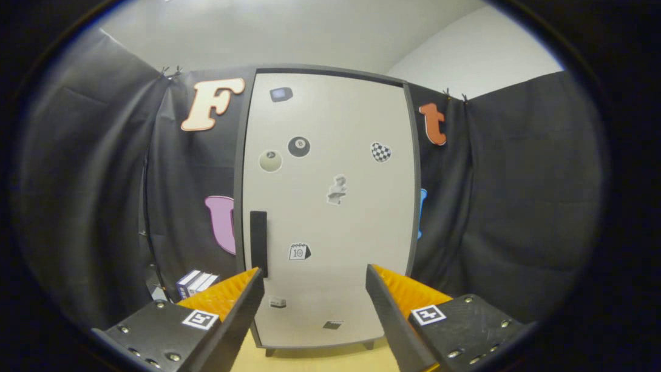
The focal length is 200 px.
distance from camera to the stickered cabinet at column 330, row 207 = 369 mm
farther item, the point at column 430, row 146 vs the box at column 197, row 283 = the point at column 430, row 146
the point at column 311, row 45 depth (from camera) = 1417 mm
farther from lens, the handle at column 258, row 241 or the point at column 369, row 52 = the point at column 369, row 52
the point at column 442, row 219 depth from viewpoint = 903 mm
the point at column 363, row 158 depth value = 384 mm
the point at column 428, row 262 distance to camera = 901 mm
